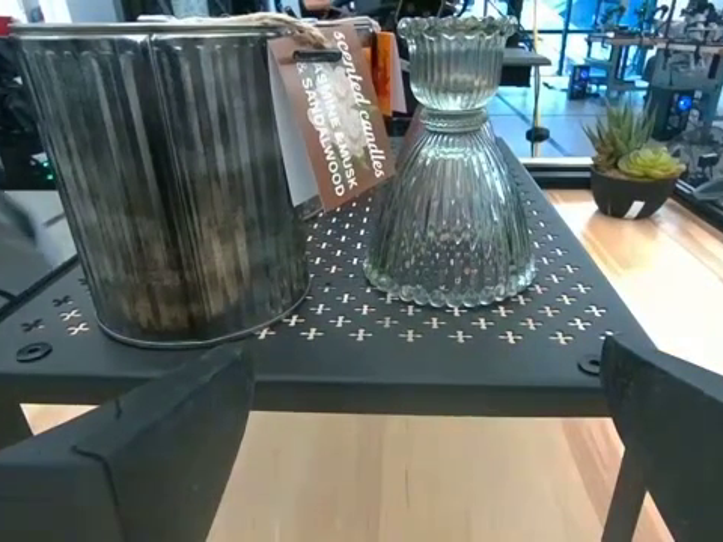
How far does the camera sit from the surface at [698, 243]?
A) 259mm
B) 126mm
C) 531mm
C
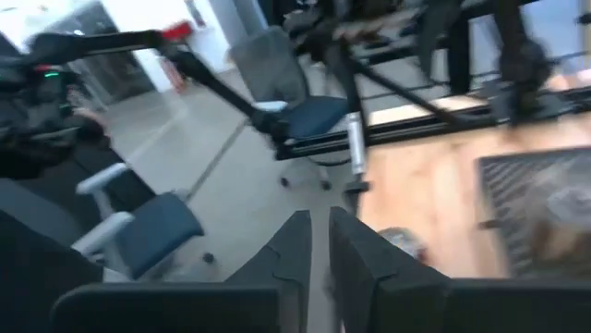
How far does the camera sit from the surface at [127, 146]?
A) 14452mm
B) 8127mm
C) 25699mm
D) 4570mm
D
